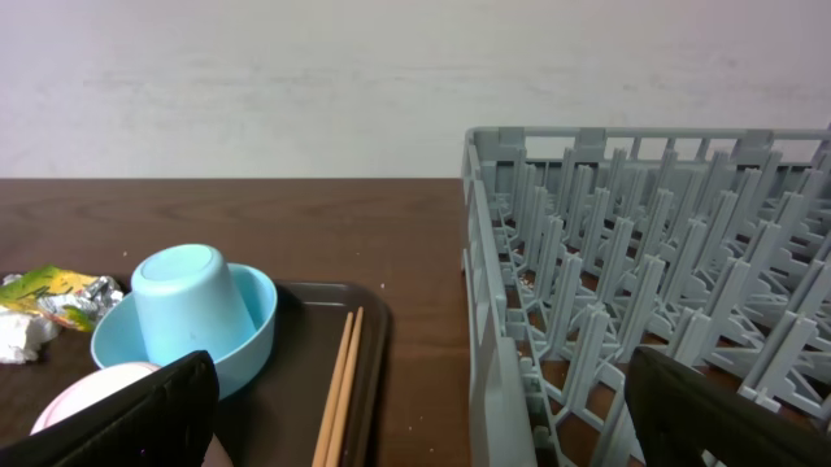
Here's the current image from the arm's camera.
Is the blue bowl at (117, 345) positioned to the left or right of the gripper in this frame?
Left.
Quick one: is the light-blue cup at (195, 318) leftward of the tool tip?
Yes.
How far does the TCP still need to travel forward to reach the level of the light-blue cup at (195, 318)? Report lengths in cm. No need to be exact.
15 cm.
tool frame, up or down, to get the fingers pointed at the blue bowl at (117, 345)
Down.
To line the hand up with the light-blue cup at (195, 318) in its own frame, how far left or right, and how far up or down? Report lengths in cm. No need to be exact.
Left 14 cm and down 9 cm.
